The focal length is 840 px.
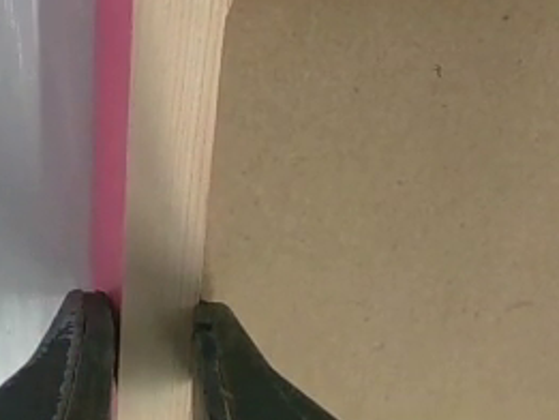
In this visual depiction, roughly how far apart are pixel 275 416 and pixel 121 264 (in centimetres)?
5.1

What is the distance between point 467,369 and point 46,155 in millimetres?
105

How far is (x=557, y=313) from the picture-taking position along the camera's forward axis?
191 millimetres

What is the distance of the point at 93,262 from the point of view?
5.70 inches

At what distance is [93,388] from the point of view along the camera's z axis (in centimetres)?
9.8

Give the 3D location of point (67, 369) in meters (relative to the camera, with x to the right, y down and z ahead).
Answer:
(-0.026, 0.020, 0.101)

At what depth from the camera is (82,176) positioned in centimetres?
13.8

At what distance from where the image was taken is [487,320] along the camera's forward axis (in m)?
0.184

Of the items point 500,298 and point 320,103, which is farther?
point 500,298

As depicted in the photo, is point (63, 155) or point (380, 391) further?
point (380, 391)

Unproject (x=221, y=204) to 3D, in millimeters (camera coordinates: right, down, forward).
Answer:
(-10, -1, 143)

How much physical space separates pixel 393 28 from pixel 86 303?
67 millimetres

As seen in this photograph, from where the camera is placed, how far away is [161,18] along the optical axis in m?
0.118

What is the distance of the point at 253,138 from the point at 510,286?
0.237ft

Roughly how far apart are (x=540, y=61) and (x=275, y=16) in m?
0.053

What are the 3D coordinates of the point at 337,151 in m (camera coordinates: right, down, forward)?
(0.010, -0.010, 0.147)

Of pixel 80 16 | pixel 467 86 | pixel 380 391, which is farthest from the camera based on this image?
pixel 380 391

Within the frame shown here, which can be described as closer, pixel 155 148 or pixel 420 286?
pixel 155 148

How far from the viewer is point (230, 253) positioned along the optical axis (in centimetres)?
14.8

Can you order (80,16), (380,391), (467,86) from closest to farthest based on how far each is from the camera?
(80,16) → (467,86) → (380,391)

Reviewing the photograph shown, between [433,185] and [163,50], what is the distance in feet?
0.204

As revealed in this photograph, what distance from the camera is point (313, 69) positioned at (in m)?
0.138

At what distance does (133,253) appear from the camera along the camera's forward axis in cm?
13.1
